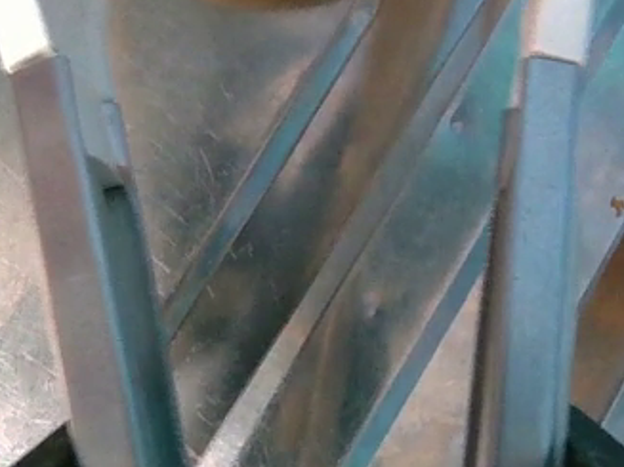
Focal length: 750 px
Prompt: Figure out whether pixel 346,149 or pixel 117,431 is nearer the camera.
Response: pixel 117,431

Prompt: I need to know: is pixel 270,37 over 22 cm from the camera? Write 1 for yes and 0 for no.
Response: 0

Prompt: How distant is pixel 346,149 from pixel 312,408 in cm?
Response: 4.9

